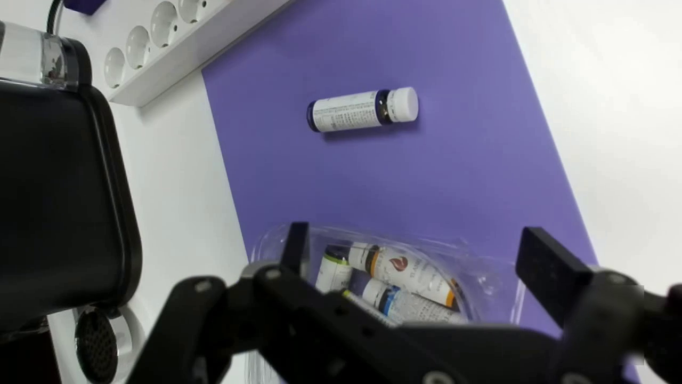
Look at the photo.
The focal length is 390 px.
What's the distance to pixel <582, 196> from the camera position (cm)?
22.1 centimeters
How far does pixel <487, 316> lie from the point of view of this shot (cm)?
24.6 centimeters
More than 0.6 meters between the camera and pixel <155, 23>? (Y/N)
N
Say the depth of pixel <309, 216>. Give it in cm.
31.8 centimeters
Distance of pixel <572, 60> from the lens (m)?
0.221 meters
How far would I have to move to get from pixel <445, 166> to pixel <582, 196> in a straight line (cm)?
8.0 centimeters
